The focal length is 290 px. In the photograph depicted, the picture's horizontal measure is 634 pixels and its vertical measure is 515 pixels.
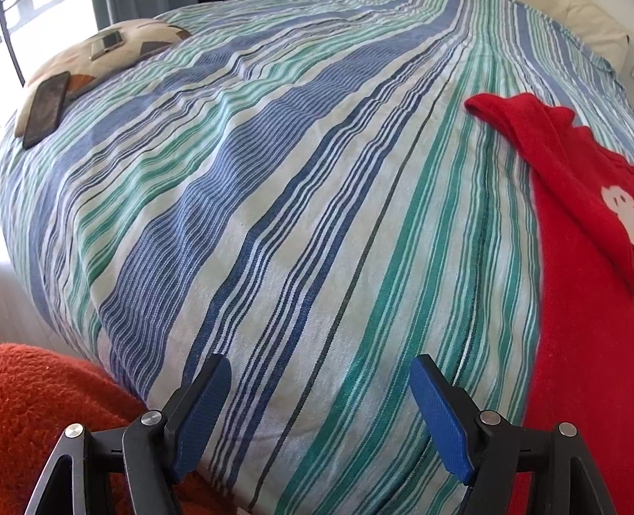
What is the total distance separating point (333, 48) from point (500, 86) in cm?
24.2

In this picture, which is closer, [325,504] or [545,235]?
[325,504]

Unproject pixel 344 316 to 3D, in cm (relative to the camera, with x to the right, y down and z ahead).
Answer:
(1.2, 2.7, 13.1)

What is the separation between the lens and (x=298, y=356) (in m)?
0.124

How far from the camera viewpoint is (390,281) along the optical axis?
0.140m

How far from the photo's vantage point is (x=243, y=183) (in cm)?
17.3

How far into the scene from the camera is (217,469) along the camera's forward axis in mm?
106

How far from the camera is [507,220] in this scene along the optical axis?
16.6 centimetres

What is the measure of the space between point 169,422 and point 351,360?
3.17 inches

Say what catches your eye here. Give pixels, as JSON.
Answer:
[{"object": "red sweater", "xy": [607, 326]}]

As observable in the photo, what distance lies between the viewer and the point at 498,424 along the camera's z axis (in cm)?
6.1

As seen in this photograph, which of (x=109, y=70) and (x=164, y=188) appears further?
(x=109, y=70)

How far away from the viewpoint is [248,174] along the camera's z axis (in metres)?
0.178

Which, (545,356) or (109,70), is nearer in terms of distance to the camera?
(545,356)

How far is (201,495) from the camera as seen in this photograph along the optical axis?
3.93 inches

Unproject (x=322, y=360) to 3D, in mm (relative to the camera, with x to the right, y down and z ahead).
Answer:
(2, 45, 122)

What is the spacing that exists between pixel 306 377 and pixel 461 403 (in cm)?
6.8

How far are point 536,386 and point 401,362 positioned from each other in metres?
0.080
